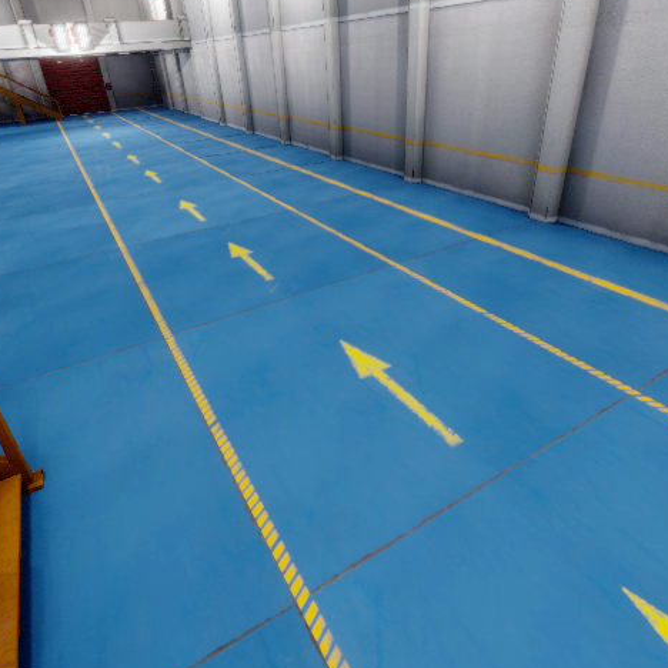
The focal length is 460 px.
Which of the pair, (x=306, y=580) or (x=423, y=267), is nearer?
(x=306, y=580)

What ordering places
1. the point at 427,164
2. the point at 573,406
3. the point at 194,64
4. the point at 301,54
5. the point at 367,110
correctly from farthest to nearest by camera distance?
the point at 194,64 > the point at 301,54 > the point at 367,110 > the point at 427,164 > the point at 573,406

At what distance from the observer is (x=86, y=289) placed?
298 inches

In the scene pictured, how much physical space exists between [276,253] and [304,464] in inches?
200

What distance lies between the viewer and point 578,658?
118 inches

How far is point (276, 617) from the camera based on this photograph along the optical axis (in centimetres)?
323

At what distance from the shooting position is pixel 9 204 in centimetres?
1232

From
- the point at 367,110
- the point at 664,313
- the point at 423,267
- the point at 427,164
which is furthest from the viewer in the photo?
the point at 367,110

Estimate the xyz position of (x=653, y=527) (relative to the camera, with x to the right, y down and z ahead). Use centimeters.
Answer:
(242, 145, 367)

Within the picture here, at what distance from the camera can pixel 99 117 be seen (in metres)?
30.5

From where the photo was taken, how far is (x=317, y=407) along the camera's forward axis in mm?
4923

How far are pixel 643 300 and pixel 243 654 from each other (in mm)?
6467

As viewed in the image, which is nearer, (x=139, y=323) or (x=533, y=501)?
(x=533, y=501)

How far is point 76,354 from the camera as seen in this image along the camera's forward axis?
5940 mm

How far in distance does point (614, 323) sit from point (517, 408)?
92.0 inches

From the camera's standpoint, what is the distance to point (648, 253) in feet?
25.4

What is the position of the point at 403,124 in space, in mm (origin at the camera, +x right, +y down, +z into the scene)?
(1873, -5710, 12050)

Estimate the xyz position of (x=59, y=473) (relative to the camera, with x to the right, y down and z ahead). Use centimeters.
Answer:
(-257, 128, 431)

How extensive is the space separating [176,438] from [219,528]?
1.18 meters

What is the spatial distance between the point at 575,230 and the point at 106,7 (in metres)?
37.5

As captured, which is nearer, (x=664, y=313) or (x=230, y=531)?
(x=230, y=531)

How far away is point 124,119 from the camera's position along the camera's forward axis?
94.7ft

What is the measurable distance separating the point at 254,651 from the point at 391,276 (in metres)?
5.51
